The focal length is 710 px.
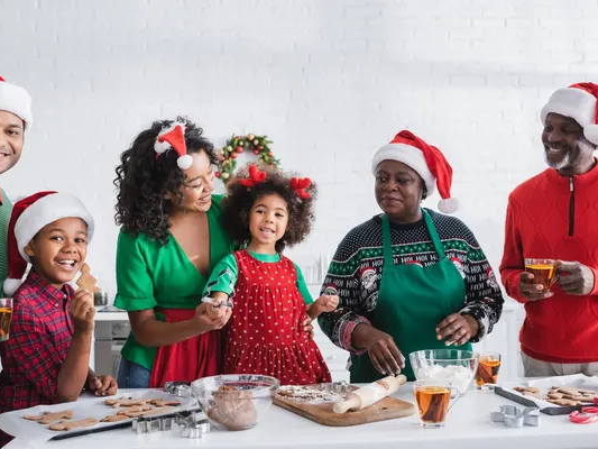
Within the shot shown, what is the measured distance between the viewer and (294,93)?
5.27 metres

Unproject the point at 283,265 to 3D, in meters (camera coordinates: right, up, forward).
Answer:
(-0.06, -0.15, 2.56)

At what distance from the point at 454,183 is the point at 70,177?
287 cm

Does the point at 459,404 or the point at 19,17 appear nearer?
the point at 459,404

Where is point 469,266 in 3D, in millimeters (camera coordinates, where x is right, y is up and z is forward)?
(609, -150, 2522)

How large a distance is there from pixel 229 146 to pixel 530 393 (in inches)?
139

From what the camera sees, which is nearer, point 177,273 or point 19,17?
point 177,273

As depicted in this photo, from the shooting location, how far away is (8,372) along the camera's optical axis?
6.97ft

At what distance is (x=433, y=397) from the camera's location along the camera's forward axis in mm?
1708

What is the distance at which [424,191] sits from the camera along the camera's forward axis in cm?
264

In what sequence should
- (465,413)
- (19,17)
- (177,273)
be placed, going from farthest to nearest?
1. (19,17)
2. (177,273)
3. (465,413)

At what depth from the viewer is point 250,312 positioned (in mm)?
2419

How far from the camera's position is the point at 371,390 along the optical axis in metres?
1.88

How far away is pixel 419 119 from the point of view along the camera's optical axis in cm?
534

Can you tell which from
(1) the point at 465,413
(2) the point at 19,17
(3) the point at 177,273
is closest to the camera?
(1) the point at 465,413

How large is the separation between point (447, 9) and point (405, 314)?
11.5ft

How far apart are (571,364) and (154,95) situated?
3653 millimetres

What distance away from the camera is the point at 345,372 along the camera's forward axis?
15.1 feet

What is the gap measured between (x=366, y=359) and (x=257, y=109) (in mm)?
3086

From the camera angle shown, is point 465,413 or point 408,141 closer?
point 465,413

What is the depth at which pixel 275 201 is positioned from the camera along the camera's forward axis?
256 cm

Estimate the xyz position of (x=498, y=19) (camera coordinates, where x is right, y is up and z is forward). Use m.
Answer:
(1.50, 1.54, 5.32)

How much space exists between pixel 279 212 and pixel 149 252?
19.6 inches
